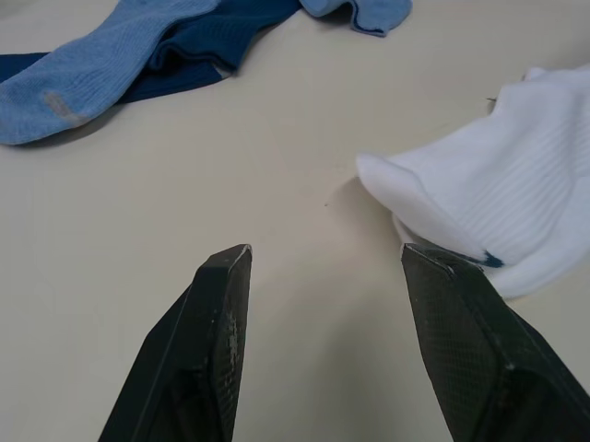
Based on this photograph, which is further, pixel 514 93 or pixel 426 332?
pixel 514 93

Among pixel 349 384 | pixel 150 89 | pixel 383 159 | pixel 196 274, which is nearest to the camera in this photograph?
pixel 196 274

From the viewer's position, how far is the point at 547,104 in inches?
8.93

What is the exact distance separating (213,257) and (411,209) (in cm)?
8.3

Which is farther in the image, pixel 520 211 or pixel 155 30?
pixel 155 30

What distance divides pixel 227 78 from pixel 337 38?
10.1 cm

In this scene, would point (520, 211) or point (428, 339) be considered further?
point (520, 211)

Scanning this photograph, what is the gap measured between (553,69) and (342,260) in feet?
0.771

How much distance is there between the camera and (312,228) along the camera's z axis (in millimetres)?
168

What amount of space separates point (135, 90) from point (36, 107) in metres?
0.055

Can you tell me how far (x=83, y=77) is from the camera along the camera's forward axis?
0.218 metres

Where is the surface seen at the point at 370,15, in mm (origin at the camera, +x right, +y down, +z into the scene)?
(62, -168, 298)

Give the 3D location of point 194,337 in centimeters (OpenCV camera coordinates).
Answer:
(-1.7, 2.0, 6.0)

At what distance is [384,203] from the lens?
5.70 inches

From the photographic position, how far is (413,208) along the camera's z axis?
13.6 centimetres

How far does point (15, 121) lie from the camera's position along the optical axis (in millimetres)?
192

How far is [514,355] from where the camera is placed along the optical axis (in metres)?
0.057

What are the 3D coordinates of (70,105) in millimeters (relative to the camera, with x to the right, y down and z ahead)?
(-129, -65, 207)

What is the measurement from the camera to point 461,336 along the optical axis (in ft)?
0.217

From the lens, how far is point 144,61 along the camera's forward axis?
0.761ft

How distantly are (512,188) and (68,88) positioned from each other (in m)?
0.252

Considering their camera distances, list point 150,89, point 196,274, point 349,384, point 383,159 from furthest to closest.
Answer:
1. point 150,89
2. point 383,159
3. point 349,384
4. point 196,274

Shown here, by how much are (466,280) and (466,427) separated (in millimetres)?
27
